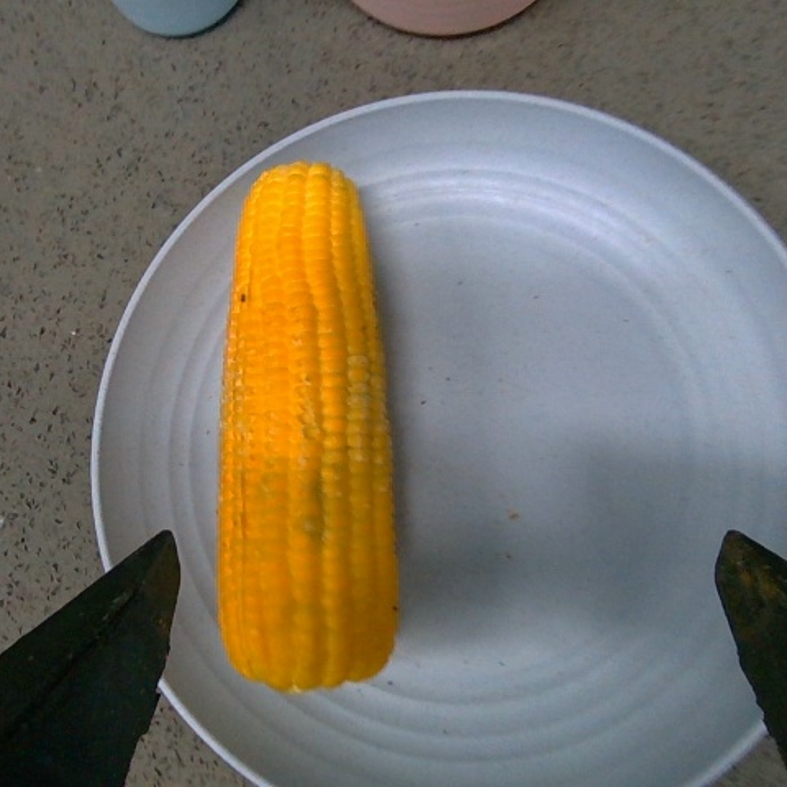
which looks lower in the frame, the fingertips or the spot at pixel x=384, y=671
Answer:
The spot at pixel x=384, y=671 is lower in the frame.
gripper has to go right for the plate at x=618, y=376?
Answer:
Yes
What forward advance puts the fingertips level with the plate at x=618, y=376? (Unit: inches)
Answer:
I'd say 4.3 inches.
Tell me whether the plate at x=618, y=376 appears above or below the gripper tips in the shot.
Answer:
The plate at x=618, y=376 appears above the gripper tips in the shot.
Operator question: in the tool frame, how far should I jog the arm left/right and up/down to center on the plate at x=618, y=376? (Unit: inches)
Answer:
The gripper should go 2.7 inches right and 1.1 inches down.
